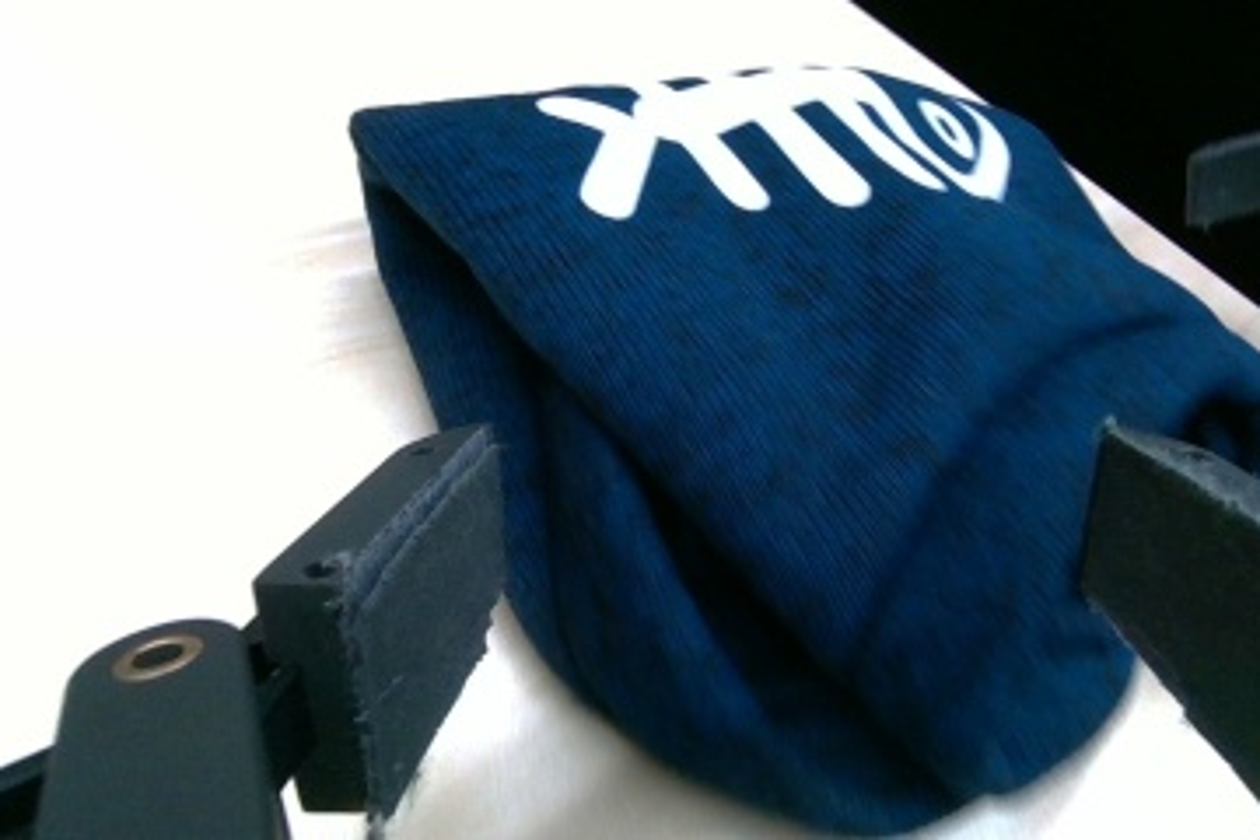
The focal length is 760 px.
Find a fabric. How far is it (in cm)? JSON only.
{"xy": [796, 323], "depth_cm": 14.1}
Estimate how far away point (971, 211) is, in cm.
16.7
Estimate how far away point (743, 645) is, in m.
0.125
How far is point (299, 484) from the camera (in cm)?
13.4
